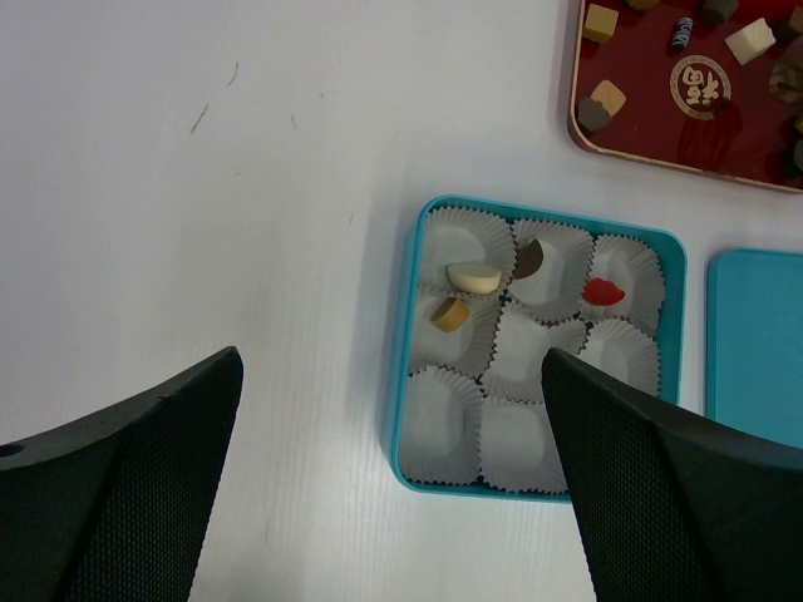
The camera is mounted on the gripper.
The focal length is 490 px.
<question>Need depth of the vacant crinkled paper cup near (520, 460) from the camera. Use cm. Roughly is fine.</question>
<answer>Maybe 35 cm.</answer>
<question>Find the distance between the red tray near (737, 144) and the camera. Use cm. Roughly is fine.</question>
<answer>I'd say 40 cm.</answer>
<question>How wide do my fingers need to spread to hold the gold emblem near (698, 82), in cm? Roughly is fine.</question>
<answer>5 cm or so.</answer>
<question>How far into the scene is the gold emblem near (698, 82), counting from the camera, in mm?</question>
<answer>Looks like 399 mm.</answer>
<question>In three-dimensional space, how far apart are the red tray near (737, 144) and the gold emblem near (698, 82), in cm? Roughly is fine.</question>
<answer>roughly 6 cm</answer>
